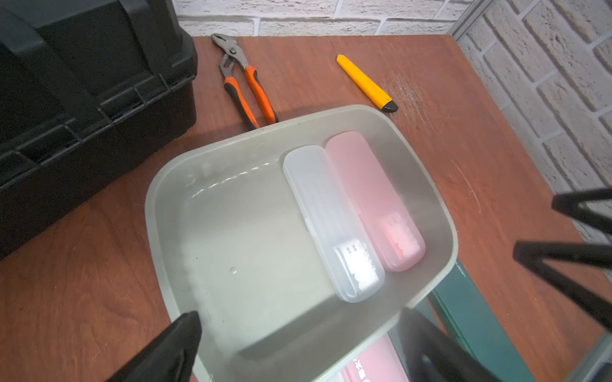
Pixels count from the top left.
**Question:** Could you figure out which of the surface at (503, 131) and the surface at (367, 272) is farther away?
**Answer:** the surface at (503, 131)

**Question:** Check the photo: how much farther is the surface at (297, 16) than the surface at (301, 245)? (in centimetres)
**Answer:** 12.6 centimetres

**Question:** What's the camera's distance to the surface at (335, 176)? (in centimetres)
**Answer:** 32.4 centimetres

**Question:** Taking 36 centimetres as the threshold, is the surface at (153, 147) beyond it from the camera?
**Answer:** no

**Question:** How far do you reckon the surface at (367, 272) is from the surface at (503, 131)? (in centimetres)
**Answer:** 52.4 centimetres

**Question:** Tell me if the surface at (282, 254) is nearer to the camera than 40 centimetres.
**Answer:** yes

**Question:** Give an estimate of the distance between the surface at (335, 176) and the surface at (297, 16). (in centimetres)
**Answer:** 32.3 centimetres

